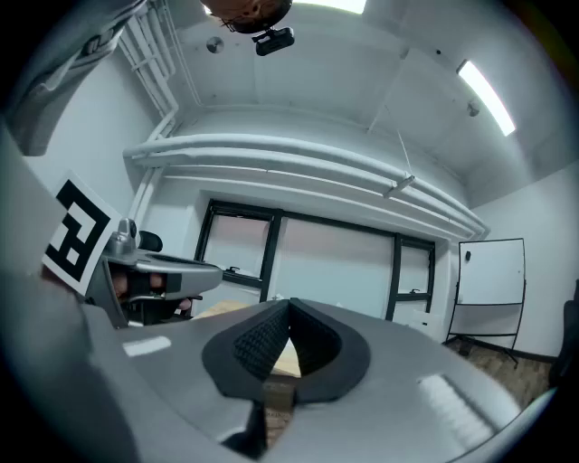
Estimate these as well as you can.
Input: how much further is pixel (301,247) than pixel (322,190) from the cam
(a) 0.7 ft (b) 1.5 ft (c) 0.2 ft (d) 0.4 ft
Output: a
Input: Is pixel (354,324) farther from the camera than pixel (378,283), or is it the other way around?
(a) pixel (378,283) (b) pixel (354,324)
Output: a
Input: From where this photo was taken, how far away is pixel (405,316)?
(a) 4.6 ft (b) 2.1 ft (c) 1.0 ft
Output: a
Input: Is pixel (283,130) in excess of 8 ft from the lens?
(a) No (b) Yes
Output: a
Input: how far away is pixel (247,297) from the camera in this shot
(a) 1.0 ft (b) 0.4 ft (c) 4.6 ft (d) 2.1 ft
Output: c
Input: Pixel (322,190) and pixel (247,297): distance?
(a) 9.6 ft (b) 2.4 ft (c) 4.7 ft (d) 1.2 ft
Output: c
